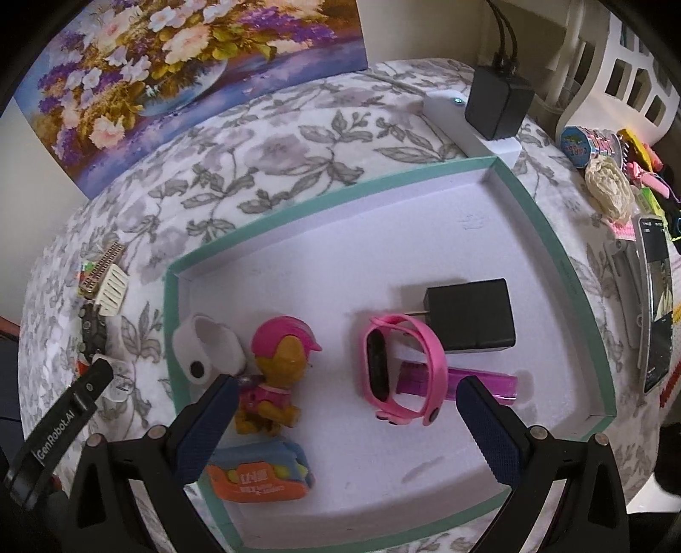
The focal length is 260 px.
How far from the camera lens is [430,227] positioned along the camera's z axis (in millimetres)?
184

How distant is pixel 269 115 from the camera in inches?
10.41

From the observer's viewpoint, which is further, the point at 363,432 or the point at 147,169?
the point at 147,169

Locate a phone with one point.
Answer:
[658,298]

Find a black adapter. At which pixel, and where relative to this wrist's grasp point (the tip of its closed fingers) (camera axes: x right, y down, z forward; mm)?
(473,315), offset (71, -28, 5)

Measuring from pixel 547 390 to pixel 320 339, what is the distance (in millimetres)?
167

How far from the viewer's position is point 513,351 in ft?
0.487

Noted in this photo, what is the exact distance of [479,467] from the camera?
0.423ft

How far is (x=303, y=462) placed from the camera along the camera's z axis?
0.139 m

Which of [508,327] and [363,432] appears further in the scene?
[363,432]

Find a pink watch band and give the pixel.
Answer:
(404,370)

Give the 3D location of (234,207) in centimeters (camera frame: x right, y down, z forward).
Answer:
(-10.4, -8.6, 21.8)

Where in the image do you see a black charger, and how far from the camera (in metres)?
(496, 104), 0.139 metres

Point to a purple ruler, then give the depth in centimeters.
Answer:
(499, 383), 13.5 centimeters

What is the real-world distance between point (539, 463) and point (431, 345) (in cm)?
8.0

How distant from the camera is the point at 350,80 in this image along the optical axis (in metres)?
0.273

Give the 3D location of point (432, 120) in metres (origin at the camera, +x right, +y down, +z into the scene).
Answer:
(0.094, -0.195, 0.224)

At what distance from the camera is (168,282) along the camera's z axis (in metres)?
0.172

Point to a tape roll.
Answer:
(583,143)

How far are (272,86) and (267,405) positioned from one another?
40.8 centimetres

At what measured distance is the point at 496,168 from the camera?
0.566 ft

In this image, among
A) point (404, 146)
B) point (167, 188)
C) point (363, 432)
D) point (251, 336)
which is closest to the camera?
point (363, 432)

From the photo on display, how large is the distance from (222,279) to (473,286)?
181 millimetres
